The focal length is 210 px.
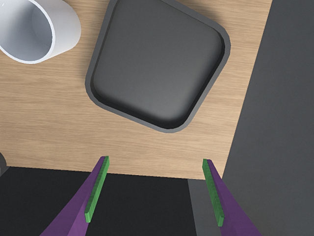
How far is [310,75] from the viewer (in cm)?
97.6

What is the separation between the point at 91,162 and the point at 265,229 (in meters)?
1.519

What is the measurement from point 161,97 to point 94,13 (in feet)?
0.509

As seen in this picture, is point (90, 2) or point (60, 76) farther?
point (60, 76)

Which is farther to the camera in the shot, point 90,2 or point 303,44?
point 303,44

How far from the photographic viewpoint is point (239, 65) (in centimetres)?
32.6

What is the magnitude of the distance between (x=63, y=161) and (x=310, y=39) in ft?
3.473

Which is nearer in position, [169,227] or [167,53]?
[167,53]

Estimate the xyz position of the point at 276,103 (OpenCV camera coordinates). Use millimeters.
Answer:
(586, -71, 1039)

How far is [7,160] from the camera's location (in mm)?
414

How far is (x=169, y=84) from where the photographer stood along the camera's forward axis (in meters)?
0.338

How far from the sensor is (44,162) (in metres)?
0.415

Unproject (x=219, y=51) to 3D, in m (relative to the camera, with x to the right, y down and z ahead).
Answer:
(0.093, -0.099, 0.314)

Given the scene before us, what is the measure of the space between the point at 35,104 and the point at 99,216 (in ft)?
1.480

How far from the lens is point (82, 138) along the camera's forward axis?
38.9 cm

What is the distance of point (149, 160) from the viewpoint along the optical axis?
41.0 cm

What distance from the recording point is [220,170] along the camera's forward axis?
0.419 metres
